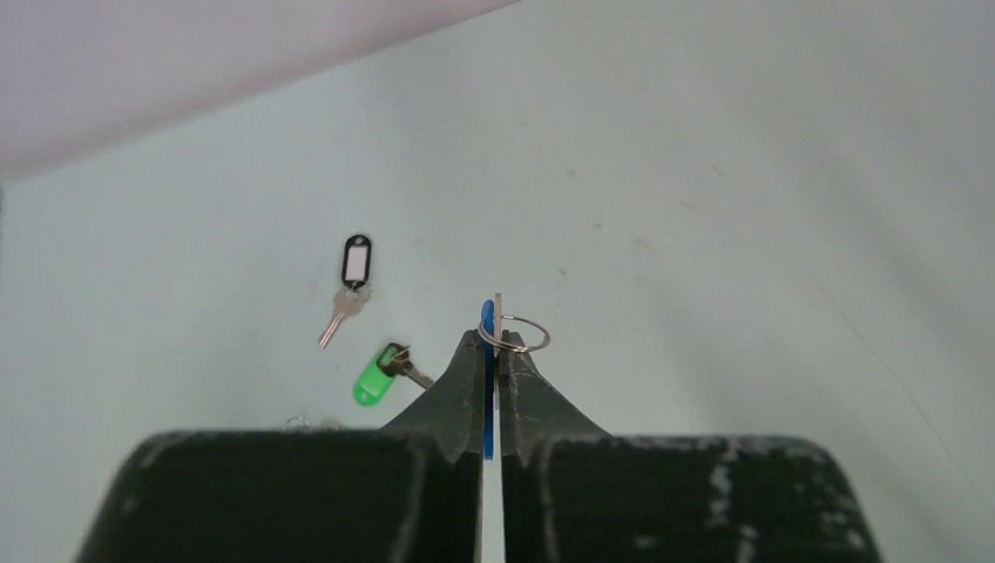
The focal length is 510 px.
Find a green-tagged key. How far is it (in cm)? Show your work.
Pixel: (374, 381)
Endpoints: (360, 403), (399, 345)
Apparent span = sqrt((399 - 360)^2 + (403 - 345)^2) = 70 px
Physical span ≈ 5.2 cm
Distance = focal length * physical span / apparent span = 510 * 5.2 / 70 = 37.9 cm
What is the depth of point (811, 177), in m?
0.39
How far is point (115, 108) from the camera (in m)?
0.46
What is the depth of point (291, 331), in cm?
40.1
